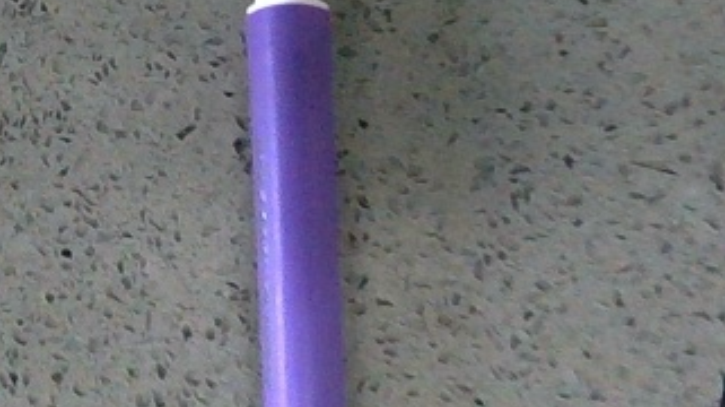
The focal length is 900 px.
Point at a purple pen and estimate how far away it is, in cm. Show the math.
Position in the image: (290, 28)
Edges: (262, 346), (341, 342)
Apparent size = √((341 − 262)² + (346 − 342)²) = 79 px
True size ≈ 1.4 cm
Depth = focal length × true size ÷ apparent size = 900 × 1.4 ÷ 79 = 15.9 cm
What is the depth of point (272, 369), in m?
0.165
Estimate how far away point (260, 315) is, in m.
0.167
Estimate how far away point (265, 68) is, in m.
0.162
